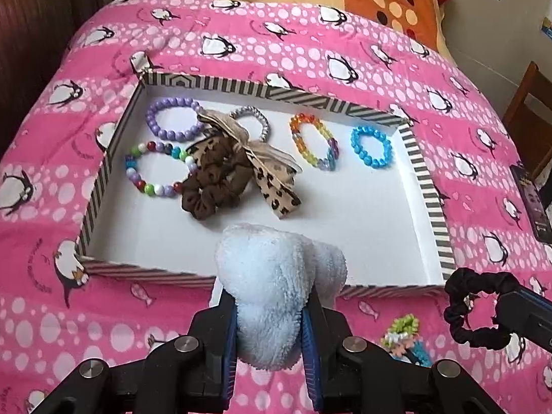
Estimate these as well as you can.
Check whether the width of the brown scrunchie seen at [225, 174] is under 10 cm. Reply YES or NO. YES
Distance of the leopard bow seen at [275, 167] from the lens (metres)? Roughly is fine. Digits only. 0.27
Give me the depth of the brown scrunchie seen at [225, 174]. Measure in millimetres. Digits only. 280
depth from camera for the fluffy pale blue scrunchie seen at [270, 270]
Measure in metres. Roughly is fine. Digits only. 0.09
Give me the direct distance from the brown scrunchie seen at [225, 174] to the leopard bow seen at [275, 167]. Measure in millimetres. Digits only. 47
